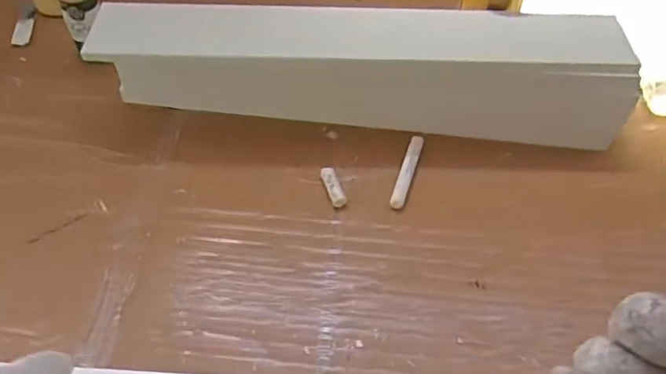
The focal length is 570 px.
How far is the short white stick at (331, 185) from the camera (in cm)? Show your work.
Opposite edges: (324, 167), (341, 207)
True size ≈ 4.2 cm
Size in pixels = sqrt((341 - 324)^2 + (207 - 167)^2) = 43 px
Distance from the camera = focal length * true size / size in pixels = 570 * 4.2 / 43 = 55.7 cm
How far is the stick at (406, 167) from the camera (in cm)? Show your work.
Opposite edges: (419, 135), (394, 209)
True size ≈ 7.6 cm
Size in pixels = sqrt((419 - 394)^2 + (209 - 135)^2) = 78 px
Distance from the camera = focal length * true size / size in pixels = 570 * 7.6 / 78 = 55.5 cm
